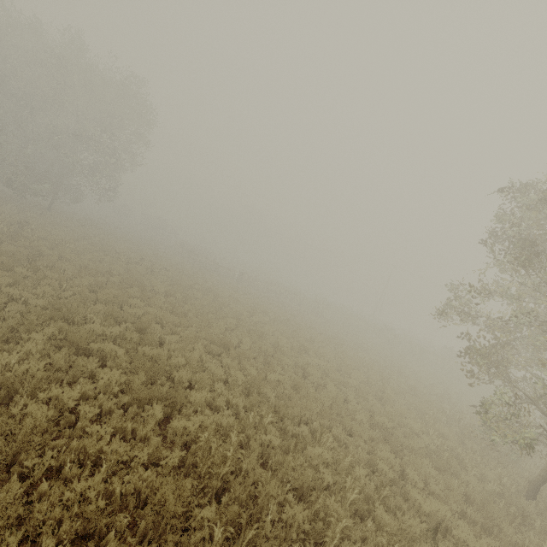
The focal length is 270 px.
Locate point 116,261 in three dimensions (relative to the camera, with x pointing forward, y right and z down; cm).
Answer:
(1898, -1089, -86)

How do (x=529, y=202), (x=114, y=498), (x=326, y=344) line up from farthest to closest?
(x=326, y=344)
(x=529, y=202)
(x=114, y=498)

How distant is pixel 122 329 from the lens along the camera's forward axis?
970 centimetres

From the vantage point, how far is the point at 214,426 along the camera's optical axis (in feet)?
19.7

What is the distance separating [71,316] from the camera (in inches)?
374

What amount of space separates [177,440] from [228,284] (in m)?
22.6

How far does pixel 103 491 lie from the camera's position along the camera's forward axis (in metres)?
4.45

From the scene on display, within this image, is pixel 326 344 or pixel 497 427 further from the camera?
pixel 326 344

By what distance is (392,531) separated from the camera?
5.59 meters

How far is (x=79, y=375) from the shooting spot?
22.4 feet

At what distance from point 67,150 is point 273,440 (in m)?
31.9

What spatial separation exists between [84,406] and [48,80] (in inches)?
1320

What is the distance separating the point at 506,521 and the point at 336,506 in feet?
17.8

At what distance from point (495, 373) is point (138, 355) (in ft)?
41.3

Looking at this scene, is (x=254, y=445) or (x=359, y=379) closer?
(x=254, y=445)

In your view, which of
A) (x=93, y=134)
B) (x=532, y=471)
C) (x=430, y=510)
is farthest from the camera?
(x=93, y=134)

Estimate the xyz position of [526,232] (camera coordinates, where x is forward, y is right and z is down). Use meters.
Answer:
(9.41, 8.69, -1.40)

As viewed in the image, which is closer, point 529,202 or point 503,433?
point 503,433

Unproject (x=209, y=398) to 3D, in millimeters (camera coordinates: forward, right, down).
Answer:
(8008, -1864, 3666)

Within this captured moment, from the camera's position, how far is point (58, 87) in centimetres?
2405

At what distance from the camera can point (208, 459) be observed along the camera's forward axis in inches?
218

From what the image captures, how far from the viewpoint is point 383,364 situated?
2067cm
